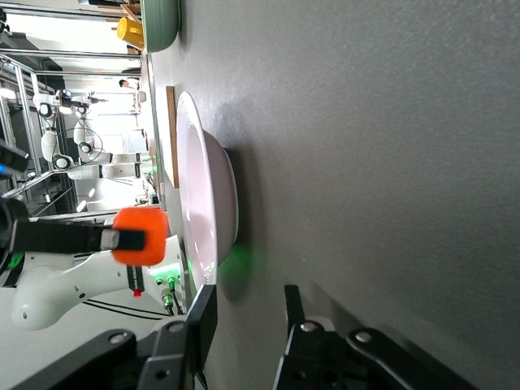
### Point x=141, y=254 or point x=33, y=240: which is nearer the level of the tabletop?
Point x=141, y=254

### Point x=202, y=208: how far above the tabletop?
0.016 m

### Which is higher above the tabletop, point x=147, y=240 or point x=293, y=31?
Point x=147, y=240

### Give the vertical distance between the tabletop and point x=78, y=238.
0.147 m

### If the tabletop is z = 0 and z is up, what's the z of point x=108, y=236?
0.119 m

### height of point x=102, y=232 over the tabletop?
0.125 m

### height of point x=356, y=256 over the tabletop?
0.000 m

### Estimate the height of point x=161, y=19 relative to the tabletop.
0.030 m

